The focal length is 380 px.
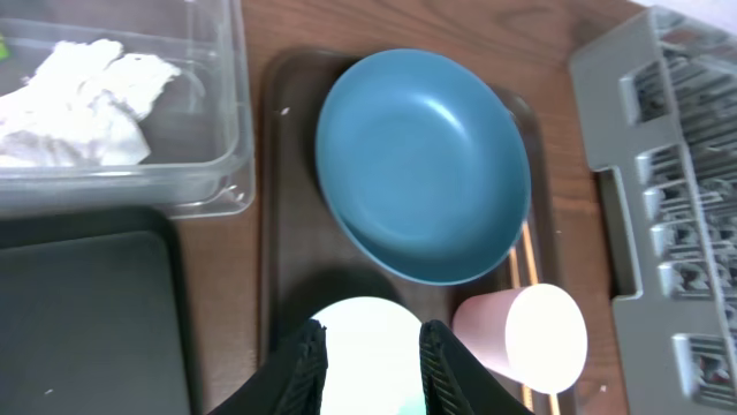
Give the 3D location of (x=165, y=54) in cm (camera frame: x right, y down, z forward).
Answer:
(-15.8, -11.7, 28.4)

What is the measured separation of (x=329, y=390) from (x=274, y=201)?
14.9 cm

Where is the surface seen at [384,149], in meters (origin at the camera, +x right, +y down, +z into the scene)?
(0.011, -0.053, 0.345)

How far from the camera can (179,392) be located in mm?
247

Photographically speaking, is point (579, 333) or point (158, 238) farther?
point (579, 333)

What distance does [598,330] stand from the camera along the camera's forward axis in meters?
0.413

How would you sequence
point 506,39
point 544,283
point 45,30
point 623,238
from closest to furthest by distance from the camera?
point 45,30 < point 544,283 < point 623,238 < point 506,39

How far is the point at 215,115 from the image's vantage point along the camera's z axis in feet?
0.957

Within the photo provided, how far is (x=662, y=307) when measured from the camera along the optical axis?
0.381m

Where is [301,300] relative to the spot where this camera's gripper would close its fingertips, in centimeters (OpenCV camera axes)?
(-5.4, 3.9, 19.7)

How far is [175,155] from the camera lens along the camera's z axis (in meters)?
0.274

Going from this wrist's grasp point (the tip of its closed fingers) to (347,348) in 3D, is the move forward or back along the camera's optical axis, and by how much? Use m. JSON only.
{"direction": "forward", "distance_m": 0.191}

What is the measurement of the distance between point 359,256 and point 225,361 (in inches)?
5.04

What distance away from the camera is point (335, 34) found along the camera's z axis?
1.168ft

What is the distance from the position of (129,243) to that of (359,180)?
0.588 ft

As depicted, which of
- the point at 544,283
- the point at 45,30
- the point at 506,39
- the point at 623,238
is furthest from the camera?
the point at 506,39

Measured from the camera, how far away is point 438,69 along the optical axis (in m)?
0.339

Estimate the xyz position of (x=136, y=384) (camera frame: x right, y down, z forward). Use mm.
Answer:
(-152, 114, 239)

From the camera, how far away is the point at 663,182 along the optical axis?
1.268 ft

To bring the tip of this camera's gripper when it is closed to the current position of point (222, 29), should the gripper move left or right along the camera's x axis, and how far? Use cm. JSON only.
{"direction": "left", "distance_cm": 8.6}

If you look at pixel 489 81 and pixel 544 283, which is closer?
pixel 544 283

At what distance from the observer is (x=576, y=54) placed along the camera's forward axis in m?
0.480

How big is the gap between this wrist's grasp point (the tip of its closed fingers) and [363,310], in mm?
182

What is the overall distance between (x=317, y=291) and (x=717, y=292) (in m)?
0.367

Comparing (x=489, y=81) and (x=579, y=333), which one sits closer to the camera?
(x=579, y=333)

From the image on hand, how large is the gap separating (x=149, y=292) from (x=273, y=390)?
0.776ft

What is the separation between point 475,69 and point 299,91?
20.8 centimetres
